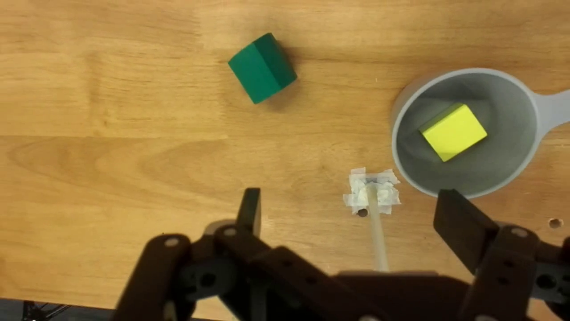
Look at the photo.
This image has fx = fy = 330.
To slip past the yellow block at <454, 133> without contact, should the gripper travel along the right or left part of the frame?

left

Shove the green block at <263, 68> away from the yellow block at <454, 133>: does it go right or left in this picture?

left

